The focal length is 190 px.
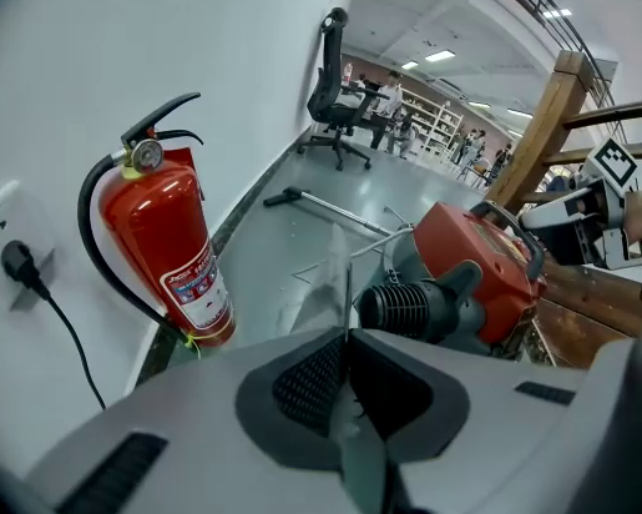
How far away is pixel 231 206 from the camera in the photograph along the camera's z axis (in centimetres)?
61.7

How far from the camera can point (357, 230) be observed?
84.5 cm

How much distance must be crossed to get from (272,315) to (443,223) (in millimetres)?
466

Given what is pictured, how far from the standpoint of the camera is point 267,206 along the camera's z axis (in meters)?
0.822

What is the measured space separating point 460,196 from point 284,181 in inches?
82.48

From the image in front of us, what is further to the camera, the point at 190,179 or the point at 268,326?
the point at 268,326

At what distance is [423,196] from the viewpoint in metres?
1.434

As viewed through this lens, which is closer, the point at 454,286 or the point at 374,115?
the point at 454,286

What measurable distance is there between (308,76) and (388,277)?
1.586 metres

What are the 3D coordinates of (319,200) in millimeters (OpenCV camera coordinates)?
(-8, -255, 820)

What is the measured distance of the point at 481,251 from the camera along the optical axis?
0.157m

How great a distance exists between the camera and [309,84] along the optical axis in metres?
1.164

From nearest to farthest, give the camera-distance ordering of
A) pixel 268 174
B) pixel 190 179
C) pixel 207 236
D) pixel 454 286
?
pixel 454 286, pixel 190 179, pixel 207 236, pixel 268 174

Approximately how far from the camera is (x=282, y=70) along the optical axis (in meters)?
0.593

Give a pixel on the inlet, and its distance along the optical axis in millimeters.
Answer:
(415, 306), 148 millimeters

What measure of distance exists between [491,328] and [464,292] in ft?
0.240

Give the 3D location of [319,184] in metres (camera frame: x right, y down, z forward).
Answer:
(-0.014, -0.451, 1.112)

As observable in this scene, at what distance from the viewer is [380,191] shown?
125.6cm
